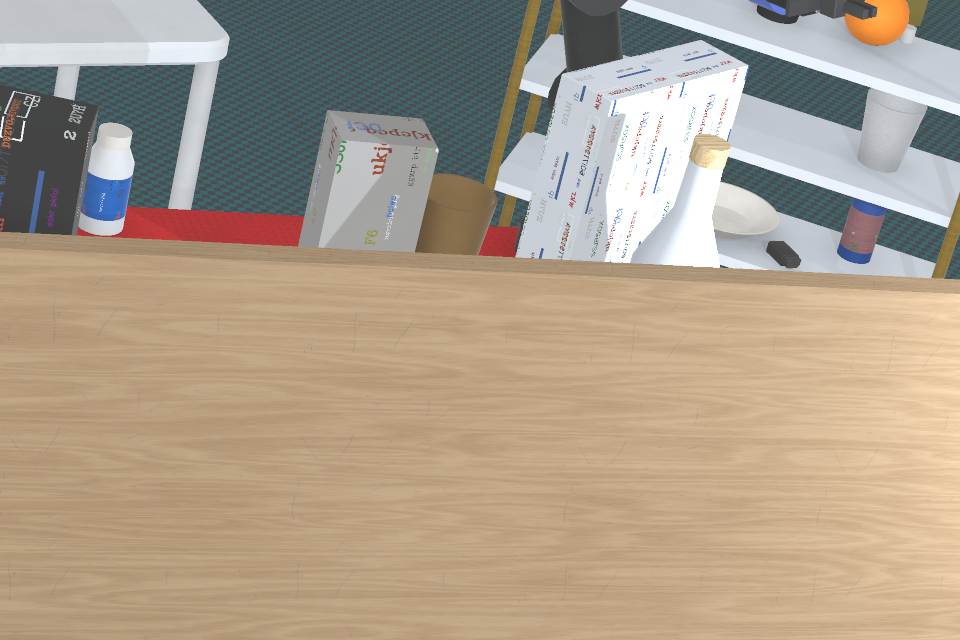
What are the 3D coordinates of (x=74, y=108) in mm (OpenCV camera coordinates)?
(-346, -180, 2452)

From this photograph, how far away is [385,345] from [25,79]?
264.3 centimetres

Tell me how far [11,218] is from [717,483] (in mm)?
801

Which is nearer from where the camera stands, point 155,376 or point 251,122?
point 155,376

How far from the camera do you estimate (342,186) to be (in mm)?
2497

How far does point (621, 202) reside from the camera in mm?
2431

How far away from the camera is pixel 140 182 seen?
161.39 inches

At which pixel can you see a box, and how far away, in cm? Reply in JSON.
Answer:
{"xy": [369, 183], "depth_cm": 250.2}

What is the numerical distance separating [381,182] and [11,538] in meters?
0.81

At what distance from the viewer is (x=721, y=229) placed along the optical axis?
3.66 meters

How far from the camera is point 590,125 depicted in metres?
2.37

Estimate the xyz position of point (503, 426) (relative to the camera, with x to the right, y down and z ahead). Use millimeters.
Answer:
(15, 68, 1833)

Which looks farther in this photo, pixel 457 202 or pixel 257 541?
pixel 457 202

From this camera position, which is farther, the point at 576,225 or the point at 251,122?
the point at 251,122

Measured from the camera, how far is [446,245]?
2.56 m

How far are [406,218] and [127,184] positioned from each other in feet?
0.84

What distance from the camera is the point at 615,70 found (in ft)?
7.89

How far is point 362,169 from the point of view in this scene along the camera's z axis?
98.15 inches
